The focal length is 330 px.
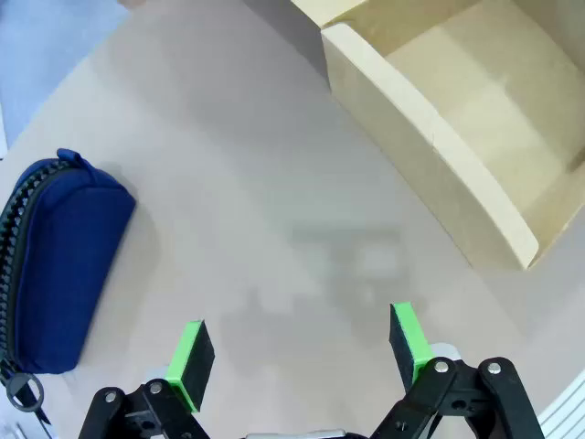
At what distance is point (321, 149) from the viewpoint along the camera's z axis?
0.836ft

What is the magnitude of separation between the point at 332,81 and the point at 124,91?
0.709 feet

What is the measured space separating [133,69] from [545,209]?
403 mm

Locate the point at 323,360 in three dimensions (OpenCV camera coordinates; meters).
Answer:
(0.023, 0.104, 0.237)

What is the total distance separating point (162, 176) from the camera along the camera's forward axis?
27.5 centimetres

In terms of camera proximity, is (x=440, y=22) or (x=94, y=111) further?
(x=94, y=111)

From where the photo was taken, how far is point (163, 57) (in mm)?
292

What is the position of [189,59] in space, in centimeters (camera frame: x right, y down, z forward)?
(-10.1, -16.1, 28.6)

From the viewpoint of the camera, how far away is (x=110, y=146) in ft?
0.951

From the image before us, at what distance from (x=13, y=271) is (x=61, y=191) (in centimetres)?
7.6

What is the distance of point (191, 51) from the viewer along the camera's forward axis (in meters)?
0.287

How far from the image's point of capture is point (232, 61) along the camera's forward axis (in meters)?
0.277

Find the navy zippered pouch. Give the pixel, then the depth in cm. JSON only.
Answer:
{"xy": [64, 264], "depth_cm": 22.5}

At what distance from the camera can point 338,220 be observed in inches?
9.71

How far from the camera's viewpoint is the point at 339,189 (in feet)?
0.817

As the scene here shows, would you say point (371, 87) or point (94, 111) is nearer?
point (371, 87)

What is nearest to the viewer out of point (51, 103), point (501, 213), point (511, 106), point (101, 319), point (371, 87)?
point (501, 213)

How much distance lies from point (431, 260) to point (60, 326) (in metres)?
0.320
